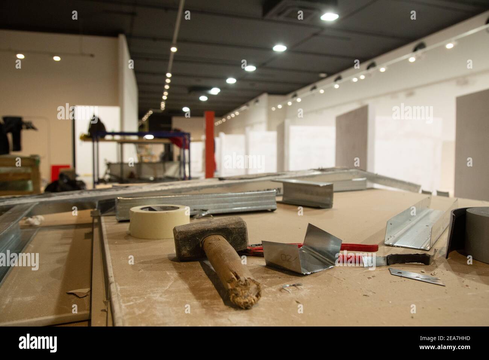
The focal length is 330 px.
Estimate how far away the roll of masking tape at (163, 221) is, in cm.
130.1
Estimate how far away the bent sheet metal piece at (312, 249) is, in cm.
96.7
